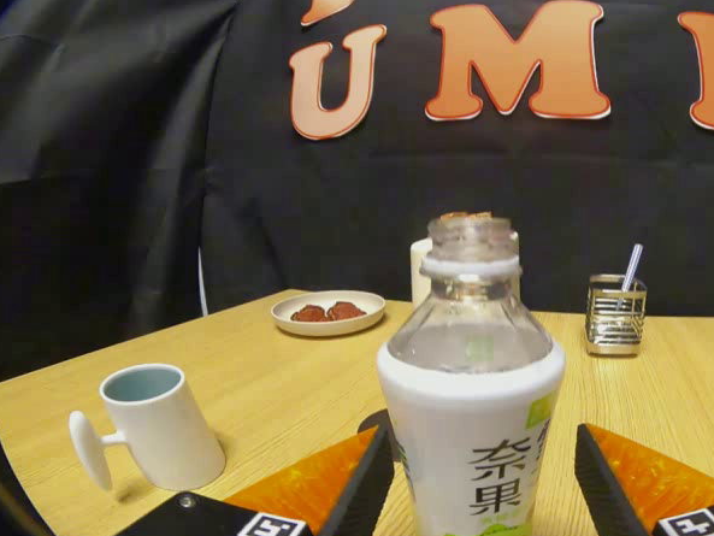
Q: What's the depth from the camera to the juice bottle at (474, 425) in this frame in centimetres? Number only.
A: 9.3
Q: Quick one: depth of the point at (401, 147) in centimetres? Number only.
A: 67.6
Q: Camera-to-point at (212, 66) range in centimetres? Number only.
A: 94.9
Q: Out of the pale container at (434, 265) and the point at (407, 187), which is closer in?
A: pale container at (434, 265)
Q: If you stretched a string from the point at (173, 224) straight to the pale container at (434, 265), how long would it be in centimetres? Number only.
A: 99.4
